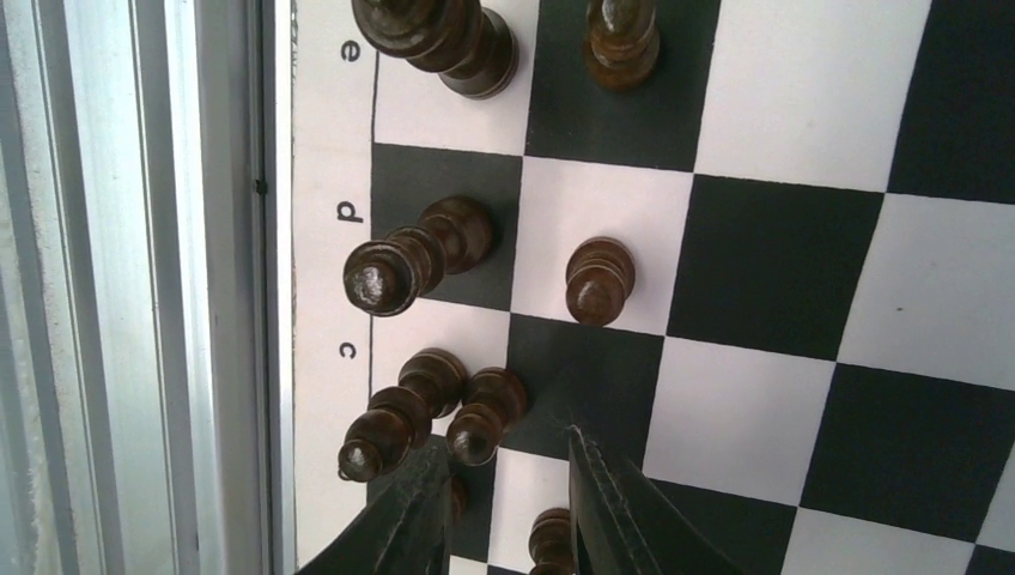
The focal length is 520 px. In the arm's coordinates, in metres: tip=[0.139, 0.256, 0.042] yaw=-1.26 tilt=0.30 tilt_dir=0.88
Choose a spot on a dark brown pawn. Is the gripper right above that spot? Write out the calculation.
Dark brown pawn: pixel (481, 417)
Where the gripper would land: (544, 400)
Error right in the picture ~ -0.011 m
Error up in the picture ~ 0.004 m
Picture right, in the arm's axes = (cos(yaw), sin(yaw)) = (cos(-1.26), sin(-1.26)) = (0.306, -0.952)
Picture up, in the arm's axes = (-sin(yaw), cos(yaw)) = (0.952, 0.306)
Move = error right * picture right + error up * picture up = -0.011 * (0.306, -0.952) + 0.004 * (0.952, 0.306) = (0.000, 0.012) m
Target = tip + move = (0.139, 0.256) + (0.000, 0.012) = (0.139, 0.268) m
Length of the move = sqrt(0.000**2 + 0.012**2) = 0.012 m
Lined up (within 0.02 m)? 0.012 < 0.02, so yes
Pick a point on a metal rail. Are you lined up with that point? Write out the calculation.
Metal rail: pixel (144, 288)
Where the gripper would land: (544, 400)
Error right in the picture ~ -0.115 m
Error up in the picture ~ 0.027 m
Picture right, in the arm's axes = (cos(yaw), sin(yaw)) = (cos(-1.26), sin(-1.26)) = (0.306, -0.952)
Picture up, in the arm's axes = (-sin(yaw), cos(yaw)) = (0.952, 0.306)
Move = error right * picture right + error up * picture up = -0.115 * (0.306, -0.952) + 0.027 * (0.952, 0.306) = (-0.009, 0.118) m
Target = tip + move = (0.139, 0.256) + (-0.009, 0.118) = (0.130, 0.374) m
Length of the move = sqrt((-0.009)**2 + 0.118**2) = 0.118 m
Lined up (within 0.02 m)? 0.118 >= 0.02, so no
